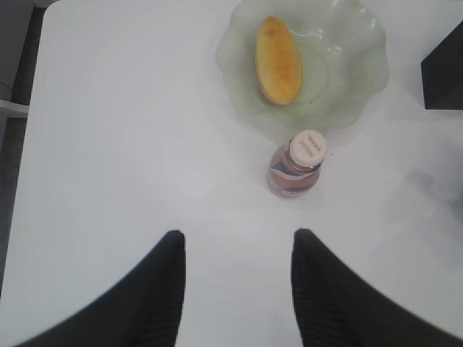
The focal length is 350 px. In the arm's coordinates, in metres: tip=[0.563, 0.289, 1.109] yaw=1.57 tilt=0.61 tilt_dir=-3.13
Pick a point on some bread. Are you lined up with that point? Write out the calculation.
Bread: pixel (277, 59)
Going straight down, the gripper lands at: (237, 249)
Gap right in the image ≈ 0.049 m
Gap up in the image ≈ 0.231 m
Image right, in the arm's axes = (cos(yaw), sin(yaw)) = (cos(1.57), sin(1.57)) = (0.001, 1.000)
Image up, in the arm's axes = (-sin(yaw), cos(yaw)) = (-1.000, 0.001)
Move = gap right * image right + gap up * image up = 0.049 * (0.001, 1.000) + 0.231 * (-1.000, 0.001) = (-0.231, 0.049) m
Target = tip + move = (0.563, 0.289) + (-0.231, 0.049) = (0.332, 0.338) m
Length of the move = sqrt((-0.231)^2 + 0.049^2) = 0.236 m
Lined up (within 0.02 m)? 0.236 >= 0.02, so no
